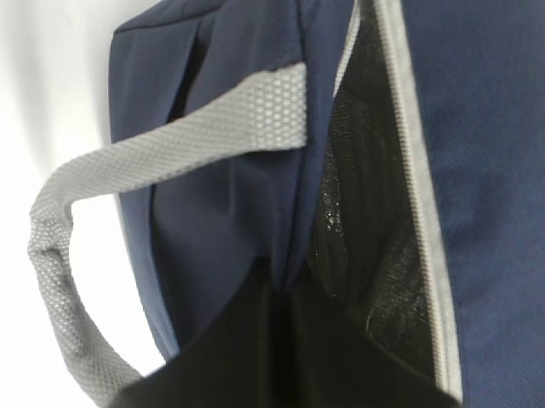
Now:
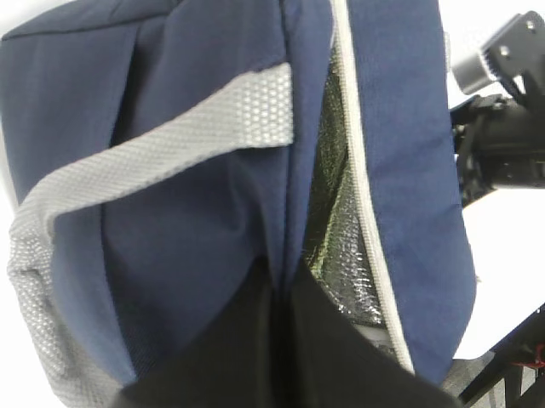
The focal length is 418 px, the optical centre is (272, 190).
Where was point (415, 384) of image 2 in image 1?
on the gripper
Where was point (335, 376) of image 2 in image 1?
on the gripper
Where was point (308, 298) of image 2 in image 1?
on the gripper
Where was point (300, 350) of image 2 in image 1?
on the gripper
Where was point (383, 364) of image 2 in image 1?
on the gripper
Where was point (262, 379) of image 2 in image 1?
on the gripper
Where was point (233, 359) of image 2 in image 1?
on the gripper
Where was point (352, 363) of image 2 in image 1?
on the gripper
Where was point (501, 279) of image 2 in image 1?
out of view
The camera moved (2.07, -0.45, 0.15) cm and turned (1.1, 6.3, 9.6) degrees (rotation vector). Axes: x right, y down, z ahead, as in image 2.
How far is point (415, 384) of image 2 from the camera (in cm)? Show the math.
Same point in image 1: it moves with the camera, so can't triangulate
Depth ≈ 6.2 cm
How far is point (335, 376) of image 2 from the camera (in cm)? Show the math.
Same point in image 1: it moves with the camera, so can't triangulate
Depth ≈ 6.4 cm
